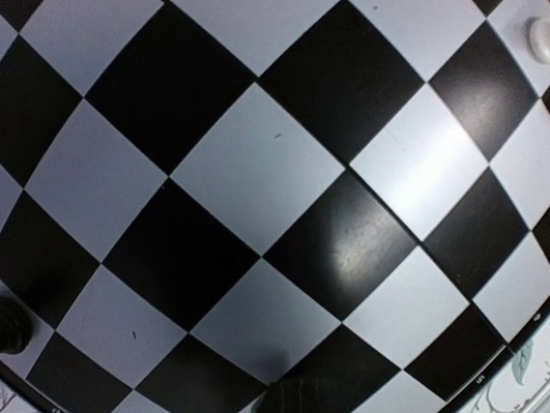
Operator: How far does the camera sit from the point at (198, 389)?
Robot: Approx. 100 millimetres
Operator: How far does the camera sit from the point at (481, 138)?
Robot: Approx. 90 millimetres
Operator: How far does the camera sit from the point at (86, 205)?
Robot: Approx. 85 millimetres
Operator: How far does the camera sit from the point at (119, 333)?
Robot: Approx. 94 millimetres
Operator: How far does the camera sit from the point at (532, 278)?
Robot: Approx. 102 millimetres
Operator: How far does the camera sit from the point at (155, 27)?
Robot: Approx. 78 millimetres
